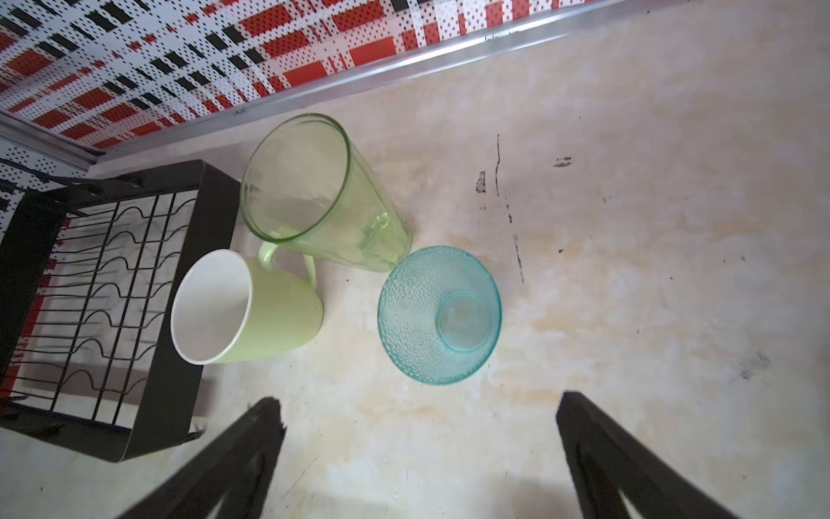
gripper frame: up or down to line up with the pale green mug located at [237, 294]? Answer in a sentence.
To aim directly at the pale green mug located at [237, 294], the end effector must shift, in its own frame, down.
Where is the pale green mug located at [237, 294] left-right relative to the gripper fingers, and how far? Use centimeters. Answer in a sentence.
The side offset from the fingertips to the pale green mug located at [237, 294] works out to 17.0 cm to the left.
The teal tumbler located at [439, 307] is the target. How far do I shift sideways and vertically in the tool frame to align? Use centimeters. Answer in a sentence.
In the gripper's frame, pointing the fingers straight at the teal tumbler located at [439, 307] calls for a shift of 1.9 cm to the right and 7.8 cm down.
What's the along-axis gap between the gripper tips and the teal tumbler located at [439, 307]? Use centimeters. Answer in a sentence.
Ignoring sideways offset, the teal tumbler located at [439, 307] is ahead of the fingertips along the approach axis by 16.6 cm.
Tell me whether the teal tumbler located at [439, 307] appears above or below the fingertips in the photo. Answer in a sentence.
In the photo, the teal tumbler located at [439, 307] is above the fingertips.
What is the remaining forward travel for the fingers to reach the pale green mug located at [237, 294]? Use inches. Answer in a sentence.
The forward offset of the pale green mug located at [237, 294] from the gripper's fingertips along the tool axis is 6.4 in.
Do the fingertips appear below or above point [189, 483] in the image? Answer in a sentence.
In the image, the fingertips are above point [189, 483].
